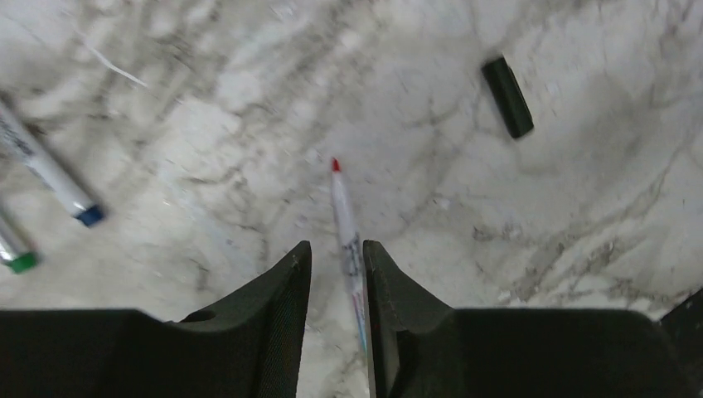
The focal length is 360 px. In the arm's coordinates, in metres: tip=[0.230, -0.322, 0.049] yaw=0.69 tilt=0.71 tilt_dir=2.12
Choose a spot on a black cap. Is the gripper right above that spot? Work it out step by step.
Black cap: at (508, 97)
Going straight down, the gripper lands at: (331, 225)
Error right in the picture ≈ 0.087 m
Error up in the picture ≈ 0.064 m
Picture right, in the arm's axes = (cos(yaw), sin(yaw)) = (cos(0.69), sin(0.69)) = (0.771, 0.637)
Picture up, in the arm's axes = (-sin(yaw), cos(yaw)) = (-0.637, 0.771)
Move = error right × picture right + error up × picture up = 0.087 × (0.771, 0.637) + 0.064 × (-0.637, 0.771) = (0.026, 0.105) m
Target = tip + move = (0.230, -0.322) + (0.026, 0.105) = (0.256, -0.217) m
Distance to move = √(0.026² + 0.105²) = 0.108 m
Lined up (within 0.02 m)? 0.108 ≥ 0.02, so no
